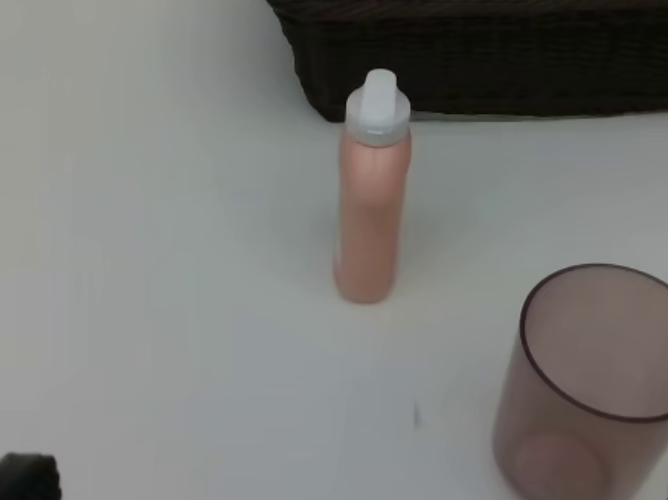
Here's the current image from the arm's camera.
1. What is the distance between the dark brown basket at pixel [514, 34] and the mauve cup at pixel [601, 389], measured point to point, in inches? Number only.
7.9
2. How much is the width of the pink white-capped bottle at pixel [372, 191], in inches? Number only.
1.2
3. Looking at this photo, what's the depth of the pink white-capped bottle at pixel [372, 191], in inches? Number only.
16.1
